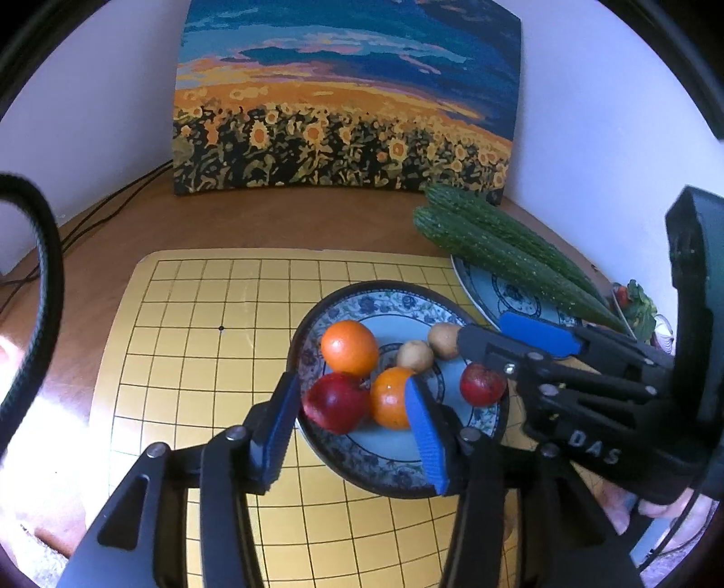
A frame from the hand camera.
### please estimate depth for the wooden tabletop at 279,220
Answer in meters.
Roughly 0.257 meters.

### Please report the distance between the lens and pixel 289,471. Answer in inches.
Roughly 5.0 inches.

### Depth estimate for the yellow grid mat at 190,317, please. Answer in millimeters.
Roughly 169 millimeters.

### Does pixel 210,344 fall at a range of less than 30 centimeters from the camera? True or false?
True.

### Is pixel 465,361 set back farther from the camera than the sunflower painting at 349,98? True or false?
False.

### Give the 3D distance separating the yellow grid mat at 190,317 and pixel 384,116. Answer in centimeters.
Roughly 30.7 centimeters.

